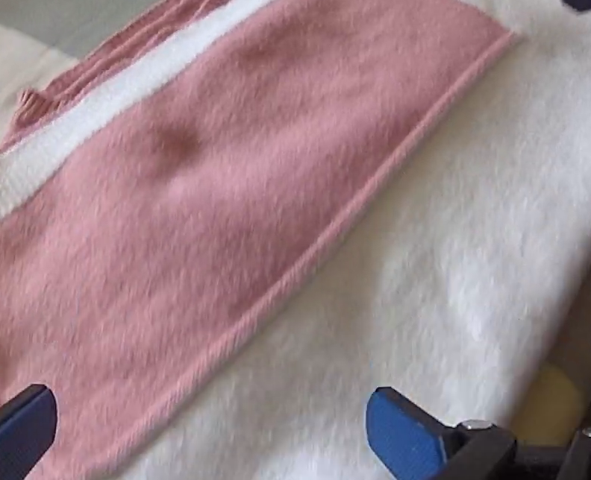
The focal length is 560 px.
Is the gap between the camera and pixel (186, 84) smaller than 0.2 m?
no
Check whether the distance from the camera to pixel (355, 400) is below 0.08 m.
no
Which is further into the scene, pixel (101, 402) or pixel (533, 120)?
pixel (533, 120)
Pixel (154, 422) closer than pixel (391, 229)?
yes
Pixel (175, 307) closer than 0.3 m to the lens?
yes
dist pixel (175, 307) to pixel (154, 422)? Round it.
0.04 m
